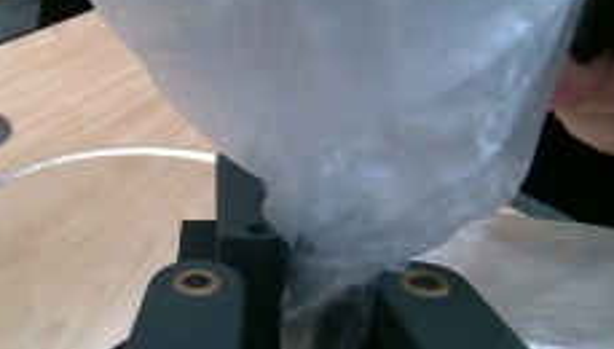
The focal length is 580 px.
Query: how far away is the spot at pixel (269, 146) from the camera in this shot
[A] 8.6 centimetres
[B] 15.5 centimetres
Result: [A] 8.6 centimetres
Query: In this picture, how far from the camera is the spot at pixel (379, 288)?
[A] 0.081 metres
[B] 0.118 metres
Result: [A] 0.081 metres
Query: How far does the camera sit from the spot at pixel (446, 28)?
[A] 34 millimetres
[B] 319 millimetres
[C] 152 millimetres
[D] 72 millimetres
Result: [D] 72 millimetres
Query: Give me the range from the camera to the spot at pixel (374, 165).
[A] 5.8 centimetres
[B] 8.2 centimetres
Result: [B] 8.2 centimetres
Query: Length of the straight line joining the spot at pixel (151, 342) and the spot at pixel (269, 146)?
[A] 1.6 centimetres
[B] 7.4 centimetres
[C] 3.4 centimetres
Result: [C] 3.4 centimetres
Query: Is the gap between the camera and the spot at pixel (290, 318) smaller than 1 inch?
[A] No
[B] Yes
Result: [A] No
